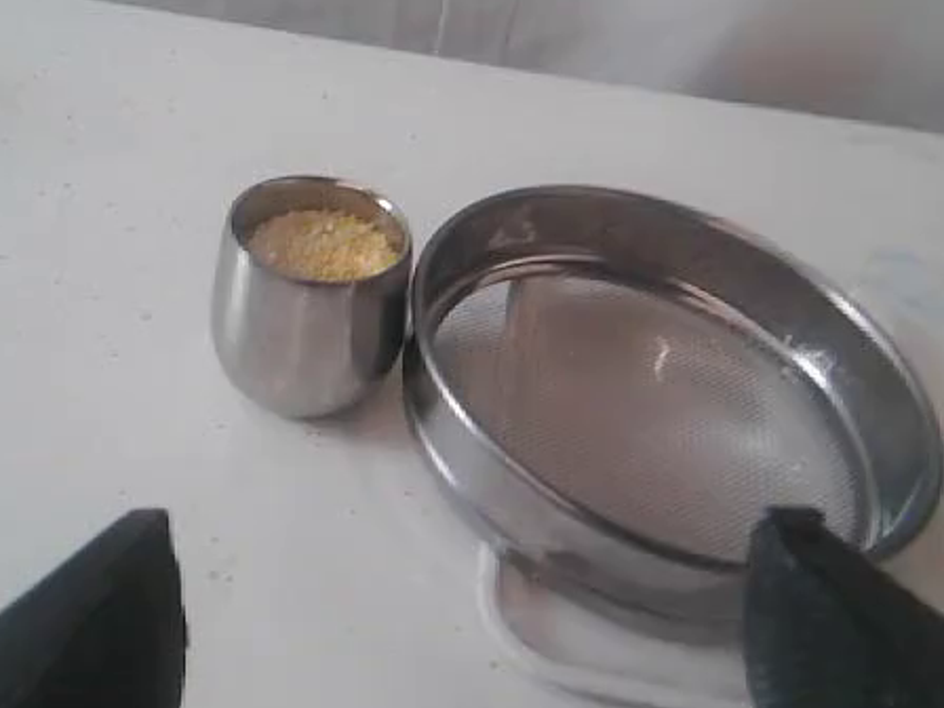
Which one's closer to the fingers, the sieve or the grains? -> The sieve.
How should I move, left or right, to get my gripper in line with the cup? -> Left.
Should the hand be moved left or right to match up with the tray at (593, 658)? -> Right.
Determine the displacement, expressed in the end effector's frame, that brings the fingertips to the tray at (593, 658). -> 4.5 cm to the right; 16.0 cm down; 18.3 cm forward.
